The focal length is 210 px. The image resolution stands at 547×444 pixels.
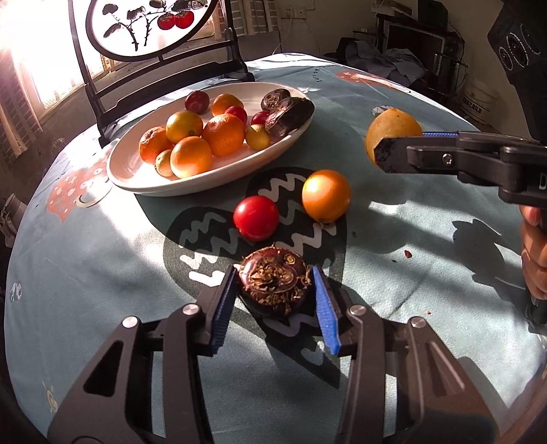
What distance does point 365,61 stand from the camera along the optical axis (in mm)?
816

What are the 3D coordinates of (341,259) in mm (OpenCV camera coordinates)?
(45, 29, 134)

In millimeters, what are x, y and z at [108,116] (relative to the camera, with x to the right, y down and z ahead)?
(-366, -223, 318)

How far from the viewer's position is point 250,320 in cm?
11.3

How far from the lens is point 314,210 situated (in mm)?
138

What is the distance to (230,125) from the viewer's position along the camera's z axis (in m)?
0.18

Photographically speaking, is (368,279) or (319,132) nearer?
(368,279)

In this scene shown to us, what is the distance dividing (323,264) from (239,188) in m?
0.10

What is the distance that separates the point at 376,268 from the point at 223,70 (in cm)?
50.9

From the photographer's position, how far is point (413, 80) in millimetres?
658

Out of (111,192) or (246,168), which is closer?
(246,168)

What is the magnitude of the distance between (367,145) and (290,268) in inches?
3.29

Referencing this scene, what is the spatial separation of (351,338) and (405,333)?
0.079 feet

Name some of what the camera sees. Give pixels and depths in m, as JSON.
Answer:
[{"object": "dark fruit", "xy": [275, 285], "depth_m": 0.106}, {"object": "cloth", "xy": [102, 273], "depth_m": 0.132}]

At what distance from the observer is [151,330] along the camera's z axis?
0.218 ft

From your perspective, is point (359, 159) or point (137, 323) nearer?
point (137, 323)

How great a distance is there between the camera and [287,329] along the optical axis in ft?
0.35

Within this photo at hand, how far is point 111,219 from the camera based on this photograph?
170mm
